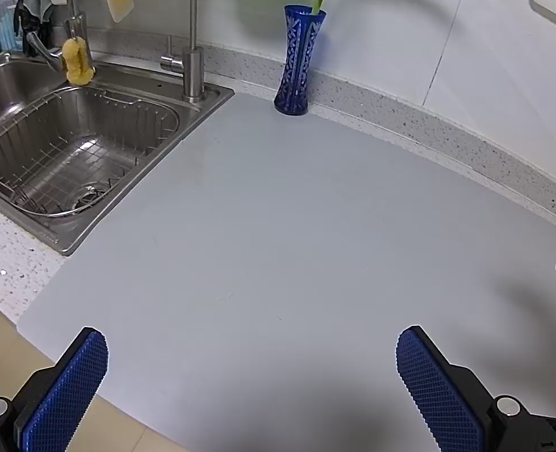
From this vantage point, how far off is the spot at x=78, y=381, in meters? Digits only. 0.077
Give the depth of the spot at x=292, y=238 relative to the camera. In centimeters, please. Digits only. 38.4
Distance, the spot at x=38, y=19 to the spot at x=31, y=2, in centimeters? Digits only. 5.0
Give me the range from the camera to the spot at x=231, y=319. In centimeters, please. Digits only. 31.2
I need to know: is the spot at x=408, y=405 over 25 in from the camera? no
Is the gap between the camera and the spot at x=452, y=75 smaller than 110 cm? yes
